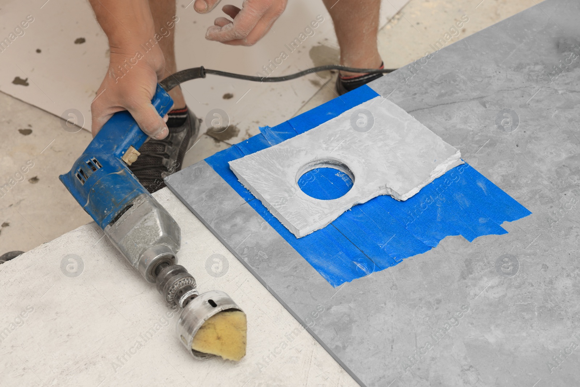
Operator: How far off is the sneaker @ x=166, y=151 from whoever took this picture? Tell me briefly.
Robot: The distance between the lens and the sneaker @ x=166, y=151 is 46.2 inches.
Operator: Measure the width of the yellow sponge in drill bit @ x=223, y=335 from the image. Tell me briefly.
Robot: The yellow sponge in drill bit @ x=223, y=335 has a width of 2.4 inches.
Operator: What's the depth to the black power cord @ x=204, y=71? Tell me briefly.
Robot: Relative to the camera, the black power cord @ x=204, y=71 sits at a depth of 37.9 inches.
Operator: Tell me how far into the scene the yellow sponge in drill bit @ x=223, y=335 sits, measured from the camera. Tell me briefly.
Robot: In camera coordinates, the yellow sponge in drill bit @ x=223, y=335 has a depth of 27.6 inches.
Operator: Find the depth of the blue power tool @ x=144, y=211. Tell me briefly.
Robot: The estimated depth of the blue power tool @ x=144, y=211 from the camera is 29.8 inches.
